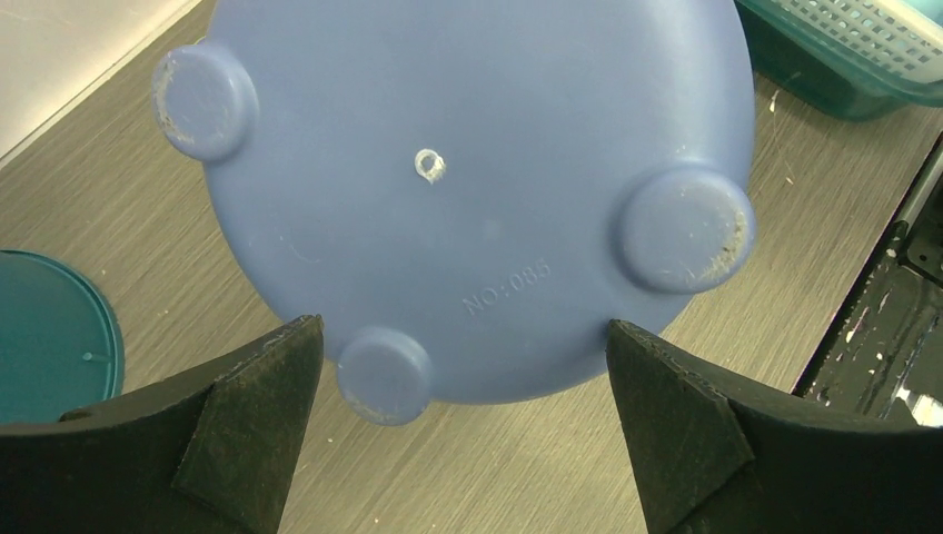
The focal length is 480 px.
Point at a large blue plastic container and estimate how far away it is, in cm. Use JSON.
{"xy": [473, 156], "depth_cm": 13.6}
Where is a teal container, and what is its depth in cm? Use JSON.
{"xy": [60, 334], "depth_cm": 38.6}
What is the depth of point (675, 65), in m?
0.124
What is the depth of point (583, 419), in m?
0.402
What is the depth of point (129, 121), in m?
0.472
